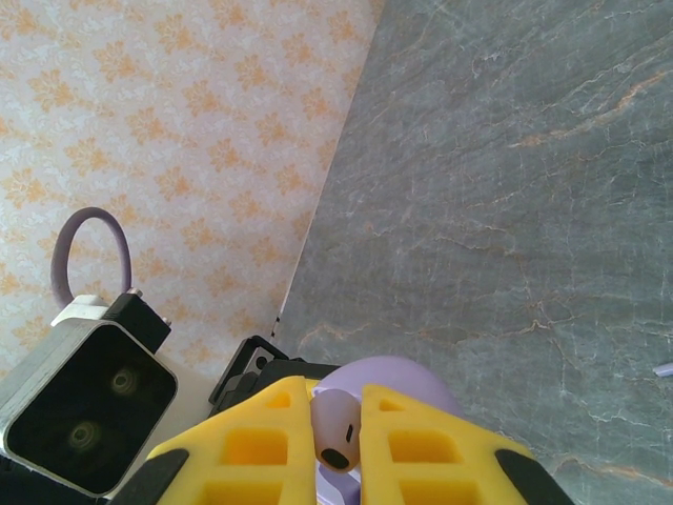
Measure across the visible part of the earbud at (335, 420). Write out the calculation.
True span ≈ 2.0 cm
Edge pixels: (335, 389), (335, 470)
Apparent span = 470 - 389 = 81 px
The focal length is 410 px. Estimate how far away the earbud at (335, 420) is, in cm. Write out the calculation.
Distance = focal length * true span / apparent span = 410 * 2.0 / 81 = 10.1 cm
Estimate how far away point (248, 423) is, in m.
0.07
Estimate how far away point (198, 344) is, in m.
0.75
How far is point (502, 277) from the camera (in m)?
0.36
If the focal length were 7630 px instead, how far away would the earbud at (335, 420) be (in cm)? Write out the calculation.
Distance = focal length * true span / apparent span = 7630 * 2.0 / 81 = 188.4 cm
